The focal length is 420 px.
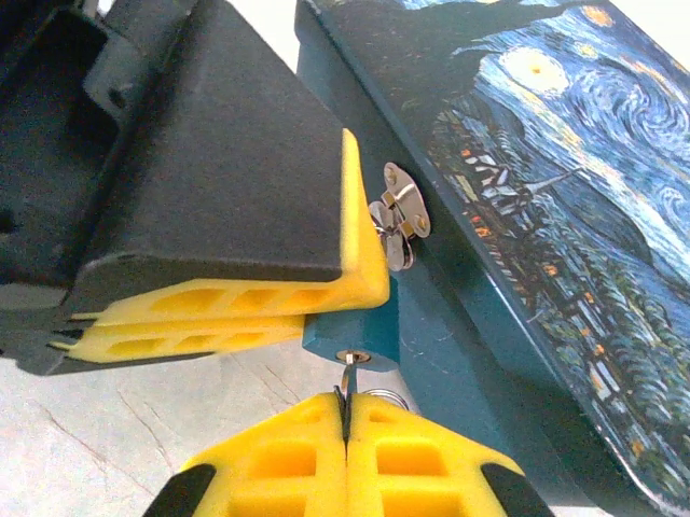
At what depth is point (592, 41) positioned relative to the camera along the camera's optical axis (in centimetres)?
14.5

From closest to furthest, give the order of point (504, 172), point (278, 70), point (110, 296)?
point (110, 296)
point (278, 70)
point (504, 172)

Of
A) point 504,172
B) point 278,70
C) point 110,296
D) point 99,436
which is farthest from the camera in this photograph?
point 99,436

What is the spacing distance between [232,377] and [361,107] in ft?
0.324

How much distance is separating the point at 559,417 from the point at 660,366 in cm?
2.5

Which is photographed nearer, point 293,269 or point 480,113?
point 293,269

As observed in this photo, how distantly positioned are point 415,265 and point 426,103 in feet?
0.148

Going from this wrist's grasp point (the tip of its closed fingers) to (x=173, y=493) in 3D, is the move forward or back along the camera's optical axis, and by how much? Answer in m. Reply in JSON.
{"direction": "back", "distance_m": 0.035}

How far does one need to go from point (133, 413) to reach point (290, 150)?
112 mm

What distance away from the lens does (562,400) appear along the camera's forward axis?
3.37 inches

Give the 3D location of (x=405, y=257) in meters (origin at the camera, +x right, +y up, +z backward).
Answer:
(0.018, 0.001, -0.119)

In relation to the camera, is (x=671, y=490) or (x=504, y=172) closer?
(x=671, y=490)

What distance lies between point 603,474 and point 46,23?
0.119 metres

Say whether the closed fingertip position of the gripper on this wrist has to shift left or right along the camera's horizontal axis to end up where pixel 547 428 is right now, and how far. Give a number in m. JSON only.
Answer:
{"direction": "right", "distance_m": 0.044}

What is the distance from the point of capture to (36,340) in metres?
0.060

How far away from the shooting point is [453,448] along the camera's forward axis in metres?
0.068

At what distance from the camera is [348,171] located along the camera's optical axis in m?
0.079

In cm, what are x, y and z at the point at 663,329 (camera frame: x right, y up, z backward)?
(7.3, -1.6, -9.4)

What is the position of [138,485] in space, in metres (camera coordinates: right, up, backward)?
(-0.061, -0.069, -0.128)

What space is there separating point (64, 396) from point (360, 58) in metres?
0.140

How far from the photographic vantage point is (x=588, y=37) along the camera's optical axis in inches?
5.73

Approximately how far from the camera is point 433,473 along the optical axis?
72mm

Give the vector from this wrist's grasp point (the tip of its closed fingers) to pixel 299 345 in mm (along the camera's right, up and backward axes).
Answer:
(-17, 4, -63)

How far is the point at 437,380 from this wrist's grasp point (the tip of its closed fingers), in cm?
5.2

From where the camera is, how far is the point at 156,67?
0.065 m

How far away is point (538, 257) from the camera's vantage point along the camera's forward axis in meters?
0.098

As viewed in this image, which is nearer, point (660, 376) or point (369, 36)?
point (660, 376)
